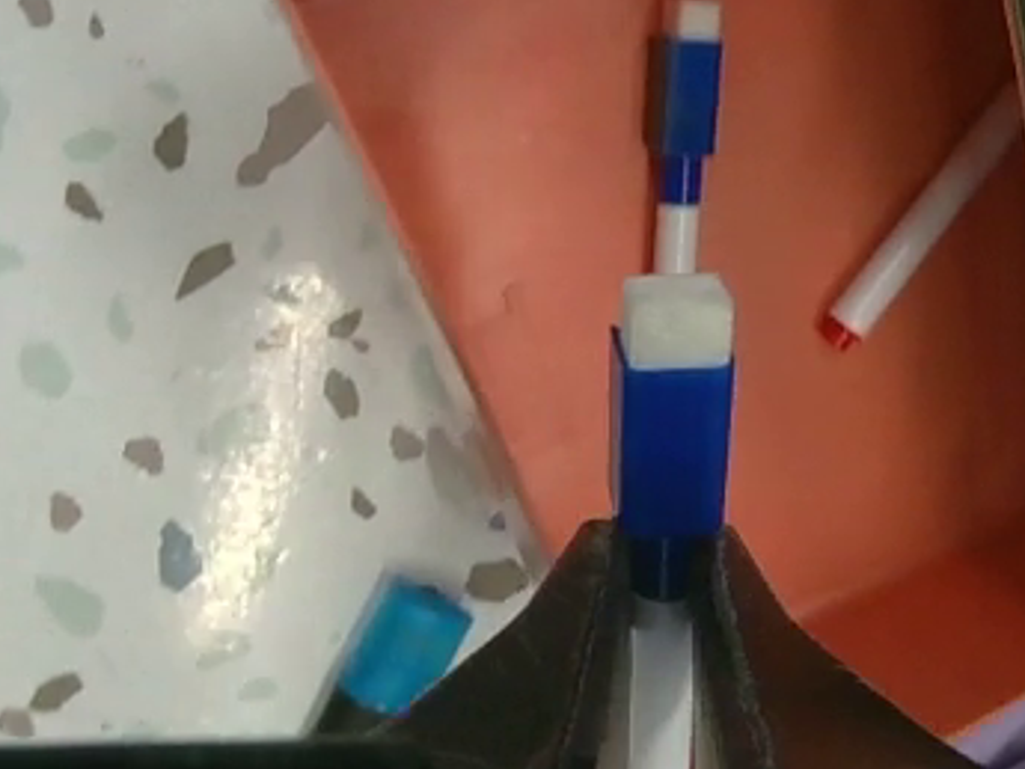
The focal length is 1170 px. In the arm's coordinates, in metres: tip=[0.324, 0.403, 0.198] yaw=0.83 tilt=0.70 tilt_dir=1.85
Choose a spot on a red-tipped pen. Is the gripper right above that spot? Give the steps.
Red-tipped pen: pixel (898, 259)
Going straight down, the gripper lands at: (660, 550)
Gap right in the image ≈ 0.097 m
Gap up in the image ≈ 0.017 m
Image right, in the arm's axes = (cos(yaw), sin(yaw)) = (cos(0.83), sin(0.83)) = (0.675, 0.738)
Image up, in the arm's axes = (-sin(yaw), cos(yaw)) = (-0.738, 0.675)
Move = gap right × image right + gap up × image up = 0.097 × (0.675, 0.738) + 0.017 × (-0.738, 0.675) = (0.053, 0.083) m
Goal = tip + move = (0.324, 0.403) + (0.053, 0.083) = (0.377, 0.486) m
Length of the move = √(0.053² + 0.083²) = 0.098 m
Lined up (within 0.02 m)? 0.098 ≥ 0.02, so no
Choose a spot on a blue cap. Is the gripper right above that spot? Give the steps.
Blue cap: pixel (672, 423)
Going straight down, the gripper lands at: (660, 550)
Gap right in the image ≈ -0.003 m
Gap up in the image ≈ 0.021 m
Image right, in the arm's axes = (cos(yaw), sin(yaw)) = (cos(0.83), sin(0.83)) = (0.675, 0.738)
Image up, in the arm's axes = (-sin(yaw), cos(yaw)) = (-0.738, 0.675)
Move = gap right × image right + gap up × image up = -0.003 × (0.675, 0.738) + 0.021 × (-0.738, 0.675) = (-0.018, 0.012) m
Goal = tip + move = (0.324, 0.403) + (-0.018, 0.012) = (0.306, 0.415) m
Length of the move = √((-0.018)² + 0.012²) = 0.022 m
Lined up (within 0.02 m)? 0.022 ≥ 0.02, so no
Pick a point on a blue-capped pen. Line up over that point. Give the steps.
Blue-capped pen: pixel (690, 126)
Going straight down, the gripper lands at: (660, 550)
Gap right in the image ≈ 0.045 m
Gap up in the image ≈ 0.047 m
Image right, in the arm's axes = (cos(yaw), sin(yaw)) = (cos(0.83), sin(0.83)) = (0.675, 0.738)
Image up, in the arm's axes = (-sin(yaw), cos(yaw)) = (-0.738, 0.675)
Move = gap right × image right + gap up × image up = 0.045 × (0.675, 0.738) + 0.047 × (-0.738, 0.675) = (-0.004, 0.065) m
Goal = tip + move = (0.324, 0.403) + (-0.004, 0.065) = (0.320, 0.468) m
Length of the move = √((-0.004)² + 0.065²) = 0.065 m
Lined up already (within 0.02 m)? 0.065 ≥ 0.02, so no
